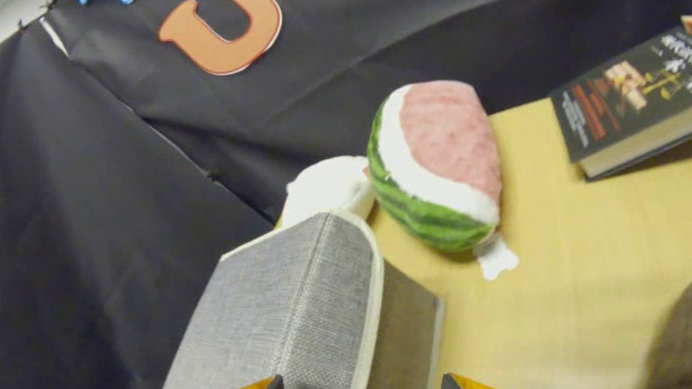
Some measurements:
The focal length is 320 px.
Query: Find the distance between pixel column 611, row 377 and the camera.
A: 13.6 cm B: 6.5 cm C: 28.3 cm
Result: A: 13.6 cm
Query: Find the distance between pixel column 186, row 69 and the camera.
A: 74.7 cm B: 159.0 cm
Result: A: 74.7 cm
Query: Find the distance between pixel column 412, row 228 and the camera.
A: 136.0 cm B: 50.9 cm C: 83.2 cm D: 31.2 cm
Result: D: 31.2 cm
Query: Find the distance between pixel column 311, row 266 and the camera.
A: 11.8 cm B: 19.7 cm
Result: B: 19.7 cm
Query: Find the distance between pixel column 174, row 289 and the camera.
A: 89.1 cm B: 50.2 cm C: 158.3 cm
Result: A: 89.1 cm
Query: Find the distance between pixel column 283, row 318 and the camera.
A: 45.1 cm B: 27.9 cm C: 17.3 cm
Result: C: 17.3 cm
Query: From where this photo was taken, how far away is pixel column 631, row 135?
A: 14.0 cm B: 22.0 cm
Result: B: 22.0 cm
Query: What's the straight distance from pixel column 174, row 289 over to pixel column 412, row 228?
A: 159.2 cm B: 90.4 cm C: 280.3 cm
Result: B: 90.4 cm
